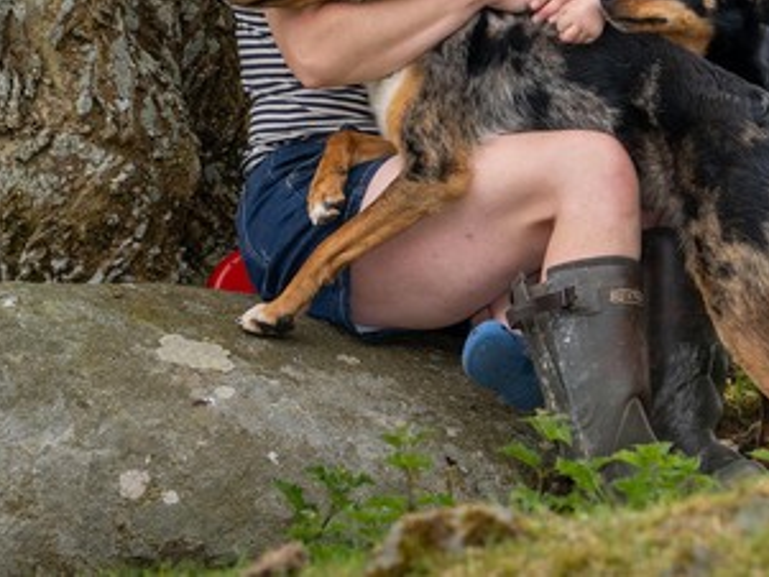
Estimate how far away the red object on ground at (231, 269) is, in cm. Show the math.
Edge pixels: (206, 286), (254, 286)
Actual span ≈ 17.4 cm
Apparent span = 254 − 206 = 48 px
Focal length ≈ 2140 px
Distance = focal length × actual span / apparent span = 2140 × 17.4 / 48 = 775.8 cm
